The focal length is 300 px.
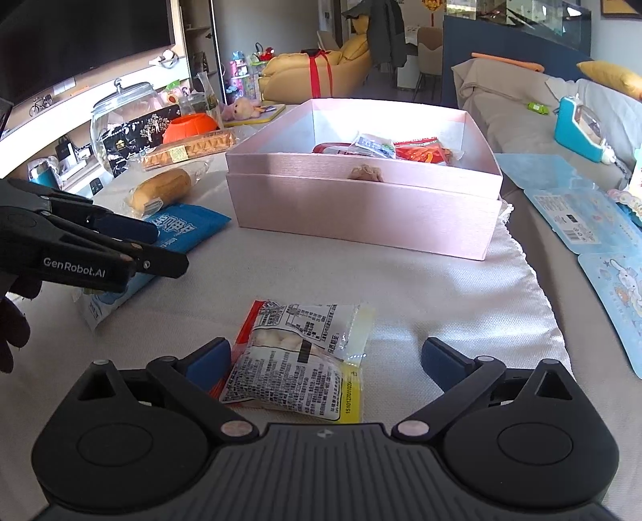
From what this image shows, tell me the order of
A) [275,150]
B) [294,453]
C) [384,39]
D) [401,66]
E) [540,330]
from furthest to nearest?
[401,66]
[384,39]
[275,150]
[540,330]
[294,453]

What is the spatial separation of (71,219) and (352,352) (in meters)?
0.212

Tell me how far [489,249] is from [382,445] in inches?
7.79

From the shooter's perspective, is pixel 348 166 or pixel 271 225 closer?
pixel 348 166

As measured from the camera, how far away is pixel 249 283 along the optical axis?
0.649ft

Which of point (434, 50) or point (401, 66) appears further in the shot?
point (434, 50)

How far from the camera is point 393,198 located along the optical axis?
0.618 feet

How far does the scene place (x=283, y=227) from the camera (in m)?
0.232

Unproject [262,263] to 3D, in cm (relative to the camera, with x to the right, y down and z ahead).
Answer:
(-4.6, -0.5, 21.2)

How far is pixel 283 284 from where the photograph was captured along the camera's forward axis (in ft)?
0.640

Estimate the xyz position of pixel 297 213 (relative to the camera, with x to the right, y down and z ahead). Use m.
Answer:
(-0.021, -0.042, 0.219)

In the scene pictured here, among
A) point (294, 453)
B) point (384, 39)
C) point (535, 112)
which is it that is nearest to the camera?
point (294, 453)

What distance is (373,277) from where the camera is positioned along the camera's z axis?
0.195 m

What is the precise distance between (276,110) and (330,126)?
2.683 feet

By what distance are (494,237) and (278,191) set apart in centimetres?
17.3

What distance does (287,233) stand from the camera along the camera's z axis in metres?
0.236

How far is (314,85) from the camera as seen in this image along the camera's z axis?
1.553 meters

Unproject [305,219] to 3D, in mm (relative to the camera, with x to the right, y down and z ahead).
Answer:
(-15, -38, 221)

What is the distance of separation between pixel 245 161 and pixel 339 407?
173 millimetres

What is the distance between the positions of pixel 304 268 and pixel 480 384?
0.490ft

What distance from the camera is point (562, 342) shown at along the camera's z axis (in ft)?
0.449

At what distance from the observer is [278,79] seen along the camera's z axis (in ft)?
4.959

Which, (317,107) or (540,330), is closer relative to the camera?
(540,330)
